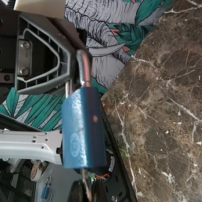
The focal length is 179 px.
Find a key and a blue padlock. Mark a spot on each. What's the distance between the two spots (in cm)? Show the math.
Key: pixel (86, 181), depth ≈ 8.5 cm
Blue padlock: pixel (81, 127), depth ≈ 8.5 cm
Difference across the image ≈ 2.4 cm
Depth difference = 8.5 - 8.5 = 0.0 cm
Distance = √(difference across the image² + depth difference²) = √(2.4² + 0.0²) = 2.4 cm
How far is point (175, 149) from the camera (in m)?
0.341
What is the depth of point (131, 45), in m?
0.676
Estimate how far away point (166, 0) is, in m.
0.620
